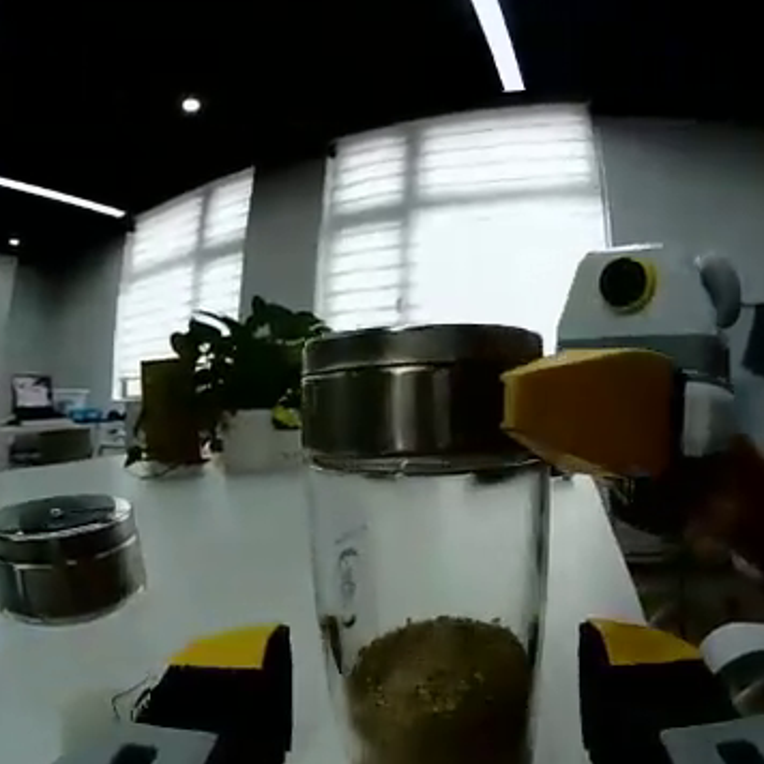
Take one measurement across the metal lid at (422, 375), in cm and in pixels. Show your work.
Real size ~ 2.2 cm
Opposite edges: (422, 327), (422, 460)
Size in the image = 460 - 327 = 133 px
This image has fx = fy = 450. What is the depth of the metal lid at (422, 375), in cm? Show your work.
Depth = focal length * real size / size in the image = 450 * 2.2 / 133 = 7.4 cm
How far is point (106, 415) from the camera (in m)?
2.672
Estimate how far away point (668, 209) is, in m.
1.950
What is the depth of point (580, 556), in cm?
41.6
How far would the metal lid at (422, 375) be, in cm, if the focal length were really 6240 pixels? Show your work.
Depth = focal length * real size / size in the image = 6240 * 2.2 / 133 = 103.2 cm
